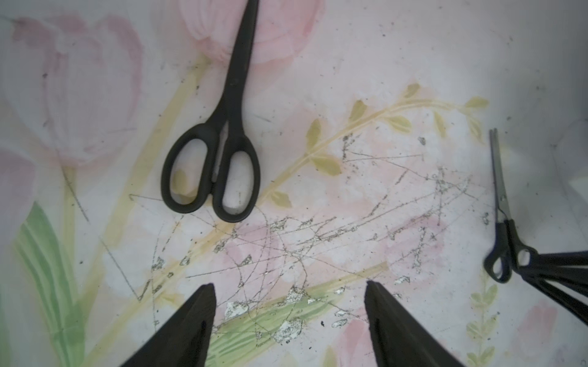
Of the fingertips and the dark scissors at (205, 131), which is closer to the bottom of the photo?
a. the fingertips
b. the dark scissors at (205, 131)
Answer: a. the fingertips
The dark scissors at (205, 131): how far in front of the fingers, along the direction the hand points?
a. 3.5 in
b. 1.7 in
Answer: a. 3.5 in
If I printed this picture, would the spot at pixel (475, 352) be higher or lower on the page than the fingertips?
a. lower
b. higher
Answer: a. lower
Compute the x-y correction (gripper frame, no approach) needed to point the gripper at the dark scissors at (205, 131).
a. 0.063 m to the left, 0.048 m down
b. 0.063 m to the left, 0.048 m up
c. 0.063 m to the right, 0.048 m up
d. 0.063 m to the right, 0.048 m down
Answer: b. 0.063 m to the left, 0.048 m up
